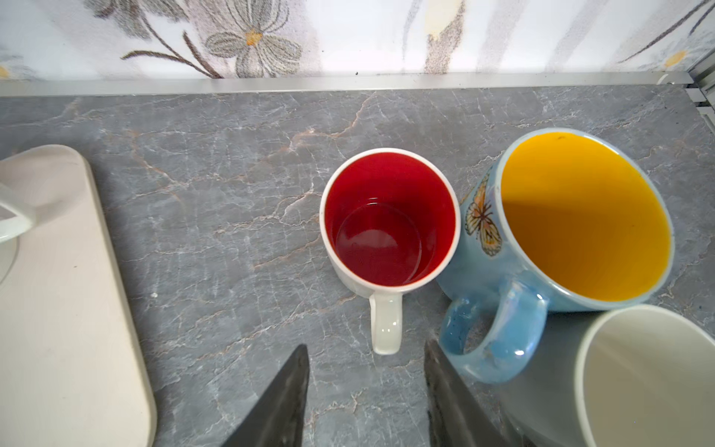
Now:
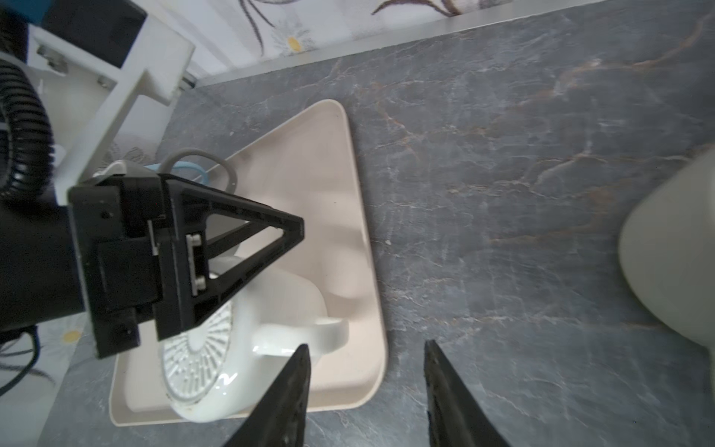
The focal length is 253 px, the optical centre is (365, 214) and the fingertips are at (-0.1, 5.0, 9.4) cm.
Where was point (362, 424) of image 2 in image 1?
out of view
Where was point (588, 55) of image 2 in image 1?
[307, 125]
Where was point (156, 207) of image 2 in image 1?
out of view
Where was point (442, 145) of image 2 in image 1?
[207, 191]
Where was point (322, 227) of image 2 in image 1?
[54, 302]
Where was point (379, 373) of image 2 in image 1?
[144, 441]
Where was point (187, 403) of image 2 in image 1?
out of view
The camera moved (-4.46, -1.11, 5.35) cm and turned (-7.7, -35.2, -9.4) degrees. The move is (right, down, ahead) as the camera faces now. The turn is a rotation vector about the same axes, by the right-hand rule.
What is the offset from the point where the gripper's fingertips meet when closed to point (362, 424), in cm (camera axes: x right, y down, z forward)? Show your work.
Match in image 1: out of view, so can't triangulate
Estimated depth: about 18.4 cm
Right of the camera: about -0.3 cm
Down from the camera: about 14.3 cm
From the fingertips = (right, down, depth) - fingertips = (-0.3, 14.3, 18.4) - (-0.1, 5.0, 9.4) = (-0.2, 9.3, 9.0) cm
Between the fingers? no
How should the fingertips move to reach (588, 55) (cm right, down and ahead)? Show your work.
Match in image 1: (307, 125)
Lens distortion: small
Without the rotation = (307, 125) rotated by (7.7, 35.2, 9.4) degrees = (491, 80)
Shift in x = 491 - 588 = -97 px
Pixels from centre = 491 - 365 = 126 px
Depth = (focal length * move right - pixels from centre * move ahead) / shift = (253 * (-4.46) - 126 * 5.35) / (-97) = (-1128.38 - 674.1) / (-97) = -1802.48 / (-97) = 18.6 cm
Right of the camera: about 16.4 cm
Down from the camera: about -11.0 cm
From the fingertips = (right, down, depth) - fingertips = (16.4, -11.0, 18.6) - (-0.1, 5.0, 9.4) = (16.5, -16.0, 9.2) cm
Between the fingers? no
